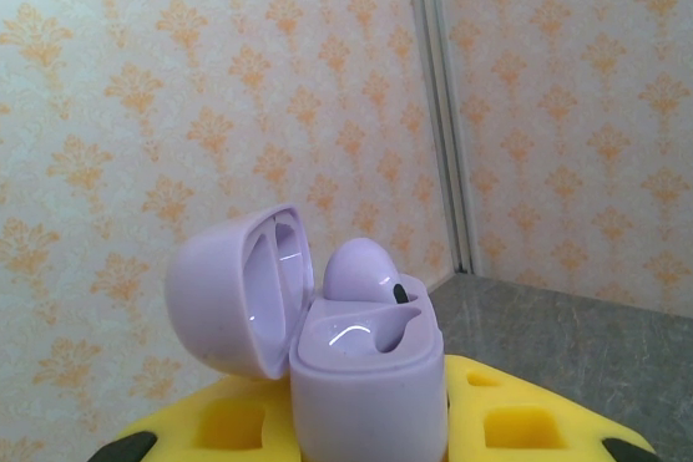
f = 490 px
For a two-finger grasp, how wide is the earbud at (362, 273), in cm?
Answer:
1.2
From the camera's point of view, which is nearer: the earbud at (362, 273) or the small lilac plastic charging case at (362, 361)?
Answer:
small lilac plastic charging case
